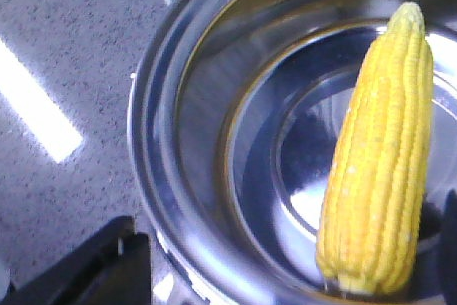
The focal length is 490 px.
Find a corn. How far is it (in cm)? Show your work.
Location: (369, 222)
Opposite edges: (337, 142), (427, 154)
Apparent size = √((427 − 337)² + (154 − 142)²) = 91 px
Actual size ≈ 4.7 cm
Depth = focal length × actual size ÷ apparent size = 490 × 4.7 ÷ 91 = 25.3 cm
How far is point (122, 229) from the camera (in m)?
0.103
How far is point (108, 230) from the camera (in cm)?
10.4
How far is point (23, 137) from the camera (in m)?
0.413
